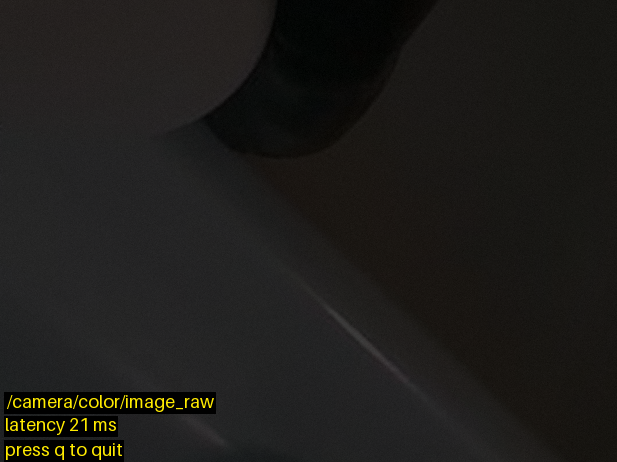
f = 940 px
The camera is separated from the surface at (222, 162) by 3.9 inches.
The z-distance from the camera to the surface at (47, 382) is 5.9 inches.
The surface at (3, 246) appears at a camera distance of 5.6 inches.
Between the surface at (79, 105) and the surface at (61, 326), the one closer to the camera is the surface at (79, 105).
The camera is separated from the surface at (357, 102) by 3.2 inches.
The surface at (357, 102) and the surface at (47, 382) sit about 3.5 inches from each other.
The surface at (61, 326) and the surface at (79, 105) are 3.4 inches apart.
